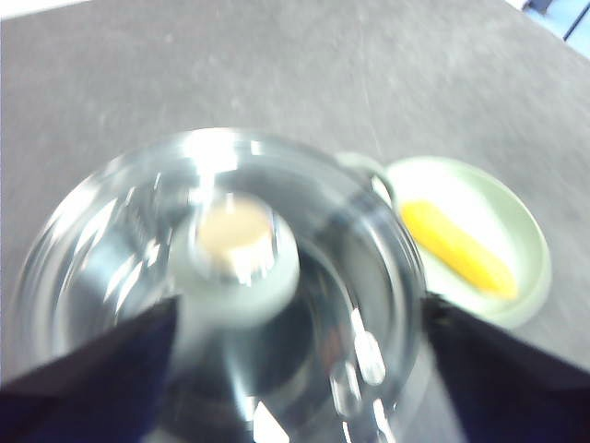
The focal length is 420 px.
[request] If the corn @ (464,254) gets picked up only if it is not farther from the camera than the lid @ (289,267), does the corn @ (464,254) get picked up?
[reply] No
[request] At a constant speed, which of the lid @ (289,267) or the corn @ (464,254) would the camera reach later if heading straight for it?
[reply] The corn
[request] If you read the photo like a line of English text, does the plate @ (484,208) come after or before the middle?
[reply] After
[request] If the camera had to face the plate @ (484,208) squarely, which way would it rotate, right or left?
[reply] Right
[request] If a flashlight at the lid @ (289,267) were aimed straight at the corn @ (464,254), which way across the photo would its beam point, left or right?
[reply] Right
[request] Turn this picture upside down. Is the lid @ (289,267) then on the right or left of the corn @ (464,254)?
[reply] Right
